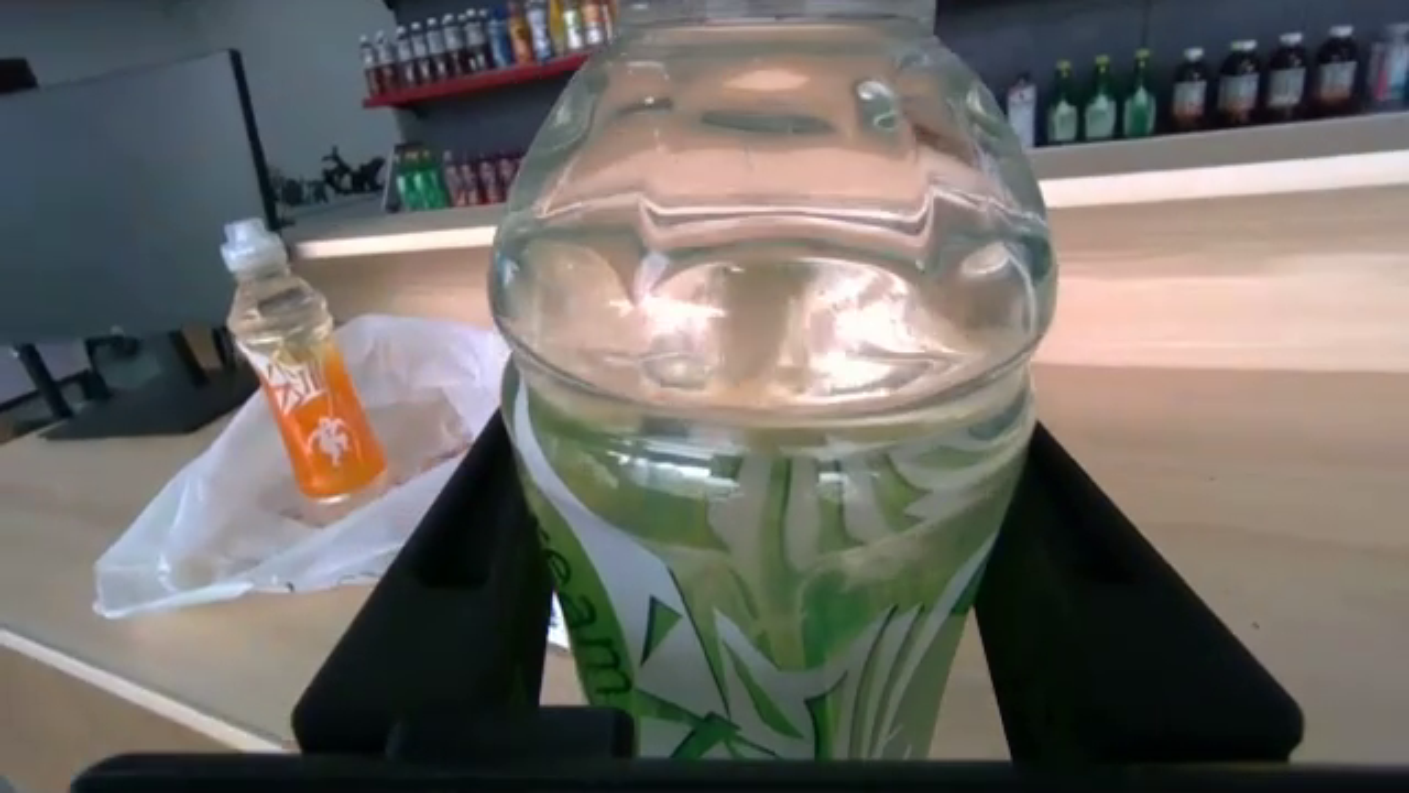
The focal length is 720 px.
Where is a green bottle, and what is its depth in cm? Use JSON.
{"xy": [1137, 117], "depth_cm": 172.5}
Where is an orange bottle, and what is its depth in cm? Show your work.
Position in the image: (280, 320)
Endpoints: (237, 223), (355, 494)
Size in pixels = √((355 - 237)² + (494 - 223)²) = 296 px
Actual size ≈ 22.9 cm
Depth = focal length × actual size / size in pixels = 720 × 22.9 / 296 = 55.7 cm
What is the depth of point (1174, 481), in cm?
45.7
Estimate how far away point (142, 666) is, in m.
0.46
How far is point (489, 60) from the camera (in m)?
2.26
